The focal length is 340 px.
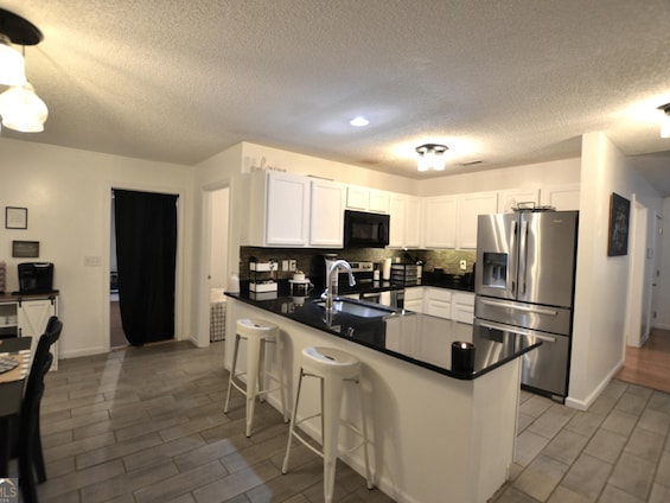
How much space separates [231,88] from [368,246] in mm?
2612

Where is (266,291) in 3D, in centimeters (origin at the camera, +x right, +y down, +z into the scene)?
(-74, 42, 361)

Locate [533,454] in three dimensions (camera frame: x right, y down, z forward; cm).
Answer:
(140, 144, 247)

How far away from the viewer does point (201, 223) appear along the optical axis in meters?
4.52

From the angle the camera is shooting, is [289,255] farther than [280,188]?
Yes

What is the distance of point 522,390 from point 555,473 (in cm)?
139

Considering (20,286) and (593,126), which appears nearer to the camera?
(593,126)

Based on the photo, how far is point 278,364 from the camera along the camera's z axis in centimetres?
288

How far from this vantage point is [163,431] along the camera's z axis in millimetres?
2569

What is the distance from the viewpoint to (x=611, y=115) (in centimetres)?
269

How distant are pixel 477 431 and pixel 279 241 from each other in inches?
95.5

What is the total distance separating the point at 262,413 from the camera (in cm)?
290

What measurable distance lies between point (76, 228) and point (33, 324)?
117 cm

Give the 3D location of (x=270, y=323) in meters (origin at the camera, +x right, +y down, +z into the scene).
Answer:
(-0.54, 0.60, 2.83)

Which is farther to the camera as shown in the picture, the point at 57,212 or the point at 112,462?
the point at 57,212

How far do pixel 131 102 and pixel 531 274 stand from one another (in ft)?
12.8

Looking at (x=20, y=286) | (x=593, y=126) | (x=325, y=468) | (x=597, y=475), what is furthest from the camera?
(x=20, y=286)

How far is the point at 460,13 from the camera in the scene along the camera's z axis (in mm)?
1531

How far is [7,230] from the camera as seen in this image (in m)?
3.60

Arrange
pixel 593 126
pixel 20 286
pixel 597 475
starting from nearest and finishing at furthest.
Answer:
pixel 597 475 → pixel 593 126 → pixel 20 286

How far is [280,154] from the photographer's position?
3.86m

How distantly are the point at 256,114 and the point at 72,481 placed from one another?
9.16ft

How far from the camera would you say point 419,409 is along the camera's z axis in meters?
1.88
